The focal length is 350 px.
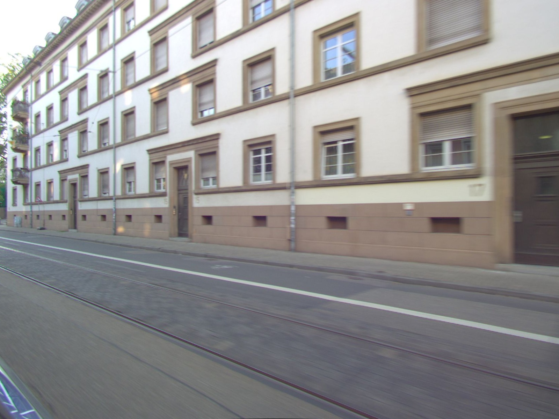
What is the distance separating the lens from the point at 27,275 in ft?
28.4

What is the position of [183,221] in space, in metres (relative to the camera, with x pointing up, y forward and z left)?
(-0.61, 17.40, 4.82)

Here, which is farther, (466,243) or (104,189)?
(104,189)

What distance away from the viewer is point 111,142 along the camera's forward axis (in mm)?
22124

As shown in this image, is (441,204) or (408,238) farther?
(408,238)

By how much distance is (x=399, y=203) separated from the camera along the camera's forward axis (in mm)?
9985

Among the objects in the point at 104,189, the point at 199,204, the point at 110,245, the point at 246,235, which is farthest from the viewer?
the point at 104,189

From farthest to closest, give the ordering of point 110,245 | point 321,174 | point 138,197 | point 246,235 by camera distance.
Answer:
point 138,197, point 110,245, point 246,235, point 321,174

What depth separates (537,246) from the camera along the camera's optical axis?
26.8ft

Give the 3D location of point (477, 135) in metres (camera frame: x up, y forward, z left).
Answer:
(1.79, 8.72, -4.92)

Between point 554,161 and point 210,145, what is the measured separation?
12.1 metres

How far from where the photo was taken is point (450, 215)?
9102 mm

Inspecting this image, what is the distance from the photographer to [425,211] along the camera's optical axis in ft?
31.3

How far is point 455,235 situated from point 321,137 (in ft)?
17.1

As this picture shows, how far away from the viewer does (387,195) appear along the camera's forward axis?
33.6 ft

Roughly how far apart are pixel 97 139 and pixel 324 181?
1875cm

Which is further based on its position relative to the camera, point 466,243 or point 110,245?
point 110,245

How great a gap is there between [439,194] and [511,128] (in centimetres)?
217

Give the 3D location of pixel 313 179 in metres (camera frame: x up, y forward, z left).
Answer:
(0.98, 11.93, -1.15)

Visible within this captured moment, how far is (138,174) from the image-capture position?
19802 millimetres

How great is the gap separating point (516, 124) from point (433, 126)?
1888 millimetres

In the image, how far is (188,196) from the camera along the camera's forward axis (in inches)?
666

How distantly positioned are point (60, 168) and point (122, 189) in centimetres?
1099
